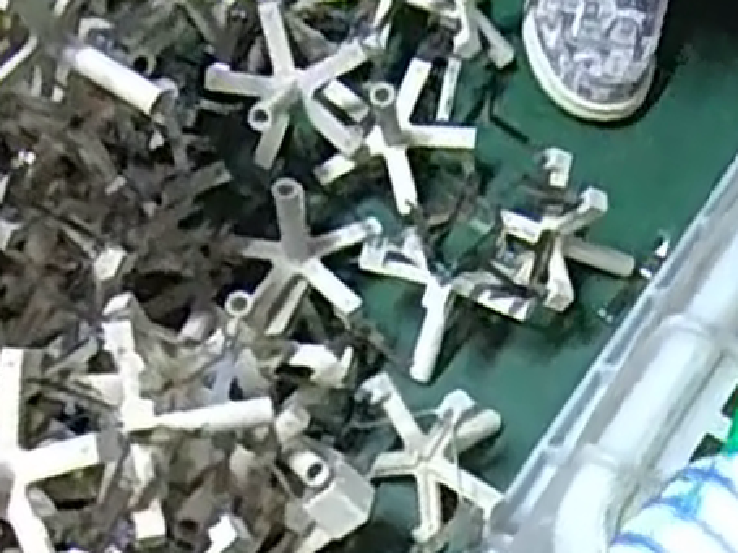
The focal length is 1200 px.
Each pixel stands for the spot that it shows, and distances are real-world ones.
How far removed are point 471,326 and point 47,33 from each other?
0.326 metres

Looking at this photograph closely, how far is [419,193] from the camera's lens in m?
0.818

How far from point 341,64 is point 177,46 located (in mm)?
120

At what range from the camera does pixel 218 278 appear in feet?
2.546

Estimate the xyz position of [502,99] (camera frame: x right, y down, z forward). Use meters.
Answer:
(0.096, -0.127, 0.864)

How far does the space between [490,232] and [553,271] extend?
0.243 feet

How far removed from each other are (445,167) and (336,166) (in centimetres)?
7.8

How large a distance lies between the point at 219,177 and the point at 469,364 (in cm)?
20.2

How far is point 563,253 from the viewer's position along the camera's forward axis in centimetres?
75.5

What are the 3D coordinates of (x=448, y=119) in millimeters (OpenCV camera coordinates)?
(56, -110, 841)

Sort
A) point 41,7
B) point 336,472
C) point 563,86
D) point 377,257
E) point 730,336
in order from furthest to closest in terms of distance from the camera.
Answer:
point 563,86, point 377,257, point 336,472, point 41,7, point 730,336

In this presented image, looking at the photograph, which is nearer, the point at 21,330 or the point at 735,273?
the point at 735,273

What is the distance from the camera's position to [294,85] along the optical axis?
779mm

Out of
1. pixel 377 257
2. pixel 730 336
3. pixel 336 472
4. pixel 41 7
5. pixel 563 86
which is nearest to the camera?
pixel 730 336

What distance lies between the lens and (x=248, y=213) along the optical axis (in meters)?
0.867

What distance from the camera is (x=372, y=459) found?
748 mm

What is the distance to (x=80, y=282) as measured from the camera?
2.232ft

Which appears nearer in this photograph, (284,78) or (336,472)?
(336,472)

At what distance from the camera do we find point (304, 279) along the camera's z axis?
75.7cm

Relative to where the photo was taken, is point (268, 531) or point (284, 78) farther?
point (284, 78)

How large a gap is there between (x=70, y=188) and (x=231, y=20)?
0.752ft

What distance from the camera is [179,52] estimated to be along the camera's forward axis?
0.829 meters

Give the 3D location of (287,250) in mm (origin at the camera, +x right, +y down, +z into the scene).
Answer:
(-50, -16, 747)
